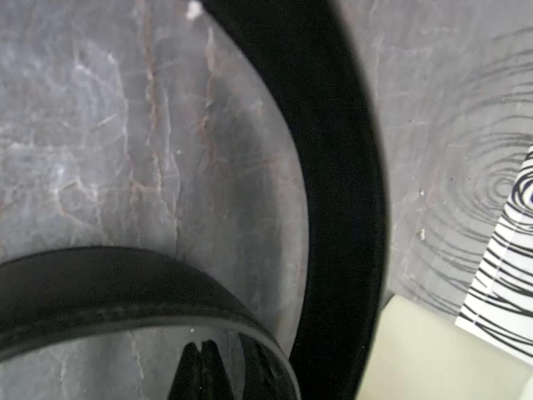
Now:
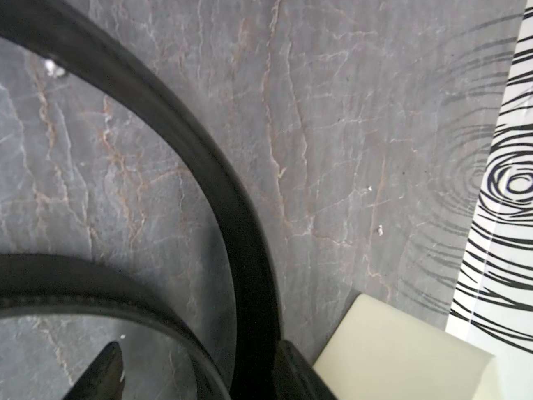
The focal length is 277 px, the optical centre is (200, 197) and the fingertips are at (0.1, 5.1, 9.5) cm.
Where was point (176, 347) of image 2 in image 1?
[236, 342]
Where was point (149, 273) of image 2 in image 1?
[223, 269]
